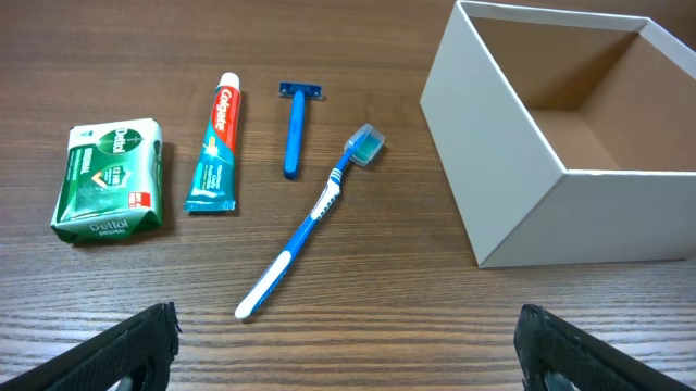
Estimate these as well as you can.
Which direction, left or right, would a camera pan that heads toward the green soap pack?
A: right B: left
B
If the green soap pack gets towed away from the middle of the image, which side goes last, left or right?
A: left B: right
B
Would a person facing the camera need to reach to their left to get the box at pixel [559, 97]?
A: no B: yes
B
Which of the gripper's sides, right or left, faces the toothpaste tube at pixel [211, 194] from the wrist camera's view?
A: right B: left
B
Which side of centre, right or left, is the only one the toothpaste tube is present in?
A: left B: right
A
